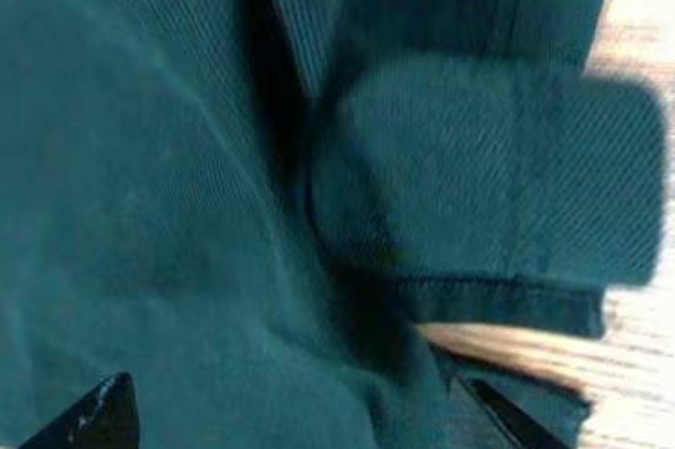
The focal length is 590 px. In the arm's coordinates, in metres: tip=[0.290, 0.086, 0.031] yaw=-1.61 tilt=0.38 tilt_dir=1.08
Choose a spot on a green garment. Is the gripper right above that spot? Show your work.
Green garment: at (177, 130)
Where the gripper would land: (370, 294)
Gap right in the picture ≈ -0.048 m
Gap up in the picture ≈ 0.034 m
Picture right, in the arm's axes = (cos(yaw), sin(yaw)) = (cos(-1.61), sin(-1.61)) = (-0.039, -0.999)
Picture up, in the arm's axes = (-sin(yaw), cos(yaw)) = (0.999, -0.039)
Move = gap right × picture right + gap up × picture up = -0.048 × (-0.039, -0.999) + 0.034 × (0.999, -0.039) = (0.036, 0.047) m
Goal = tip + move = (0.290, 0.086) + (0.036, 0.047) = (0.326, 0.133) m
Length of the move = √(0.036² + 0.047²) = 0.059 m
Lined up (within 0.02 m)? 0.059 ≥ 0.02, so no
